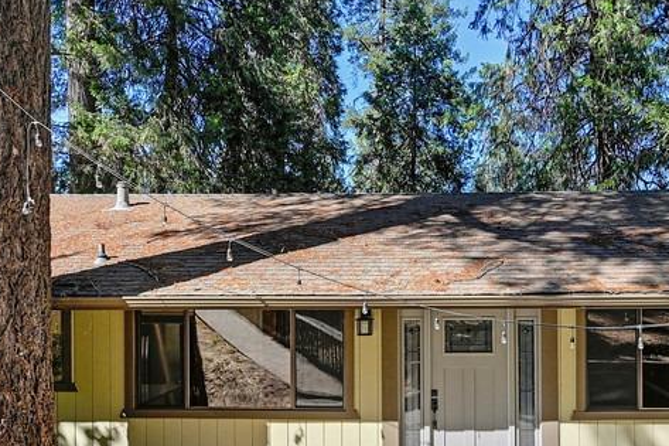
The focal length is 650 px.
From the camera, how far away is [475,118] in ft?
47.7

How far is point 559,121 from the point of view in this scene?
1314cm

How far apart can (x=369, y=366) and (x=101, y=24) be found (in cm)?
871

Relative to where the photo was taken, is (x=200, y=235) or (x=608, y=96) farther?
(x=608, y=96)

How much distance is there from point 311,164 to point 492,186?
4.57 metres

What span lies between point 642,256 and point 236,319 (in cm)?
447

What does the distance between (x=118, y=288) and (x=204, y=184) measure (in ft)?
21.1

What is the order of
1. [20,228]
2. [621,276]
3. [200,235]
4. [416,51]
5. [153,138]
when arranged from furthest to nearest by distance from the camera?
[416,51] → [153,138] → [200,235] → [621,276] → [20,228]

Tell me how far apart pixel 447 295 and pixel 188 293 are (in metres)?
2.56

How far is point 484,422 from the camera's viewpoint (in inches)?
260

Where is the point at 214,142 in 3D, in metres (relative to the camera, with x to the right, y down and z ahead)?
(-2.18, -1.48, 13.03)

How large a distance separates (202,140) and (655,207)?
8274 millimetres

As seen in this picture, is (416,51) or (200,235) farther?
(416,51)

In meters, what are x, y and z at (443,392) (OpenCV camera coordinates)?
(1.18, 1.82, 6.74)

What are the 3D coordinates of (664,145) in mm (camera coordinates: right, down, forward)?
(6603, -1562, 12360)

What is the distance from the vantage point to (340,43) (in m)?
16.7

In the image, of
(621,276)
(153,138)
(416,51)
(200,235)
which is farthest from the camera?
(416,51)

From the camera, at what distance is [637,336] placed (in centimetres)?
632

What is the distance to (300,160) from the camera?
46.6ft

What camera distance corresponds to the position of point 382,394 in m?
6.71

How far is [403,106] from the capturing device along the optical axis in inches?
681

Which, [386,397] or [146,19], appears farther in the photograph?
[146,19]

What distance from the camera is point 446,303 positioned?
6155 millimetres
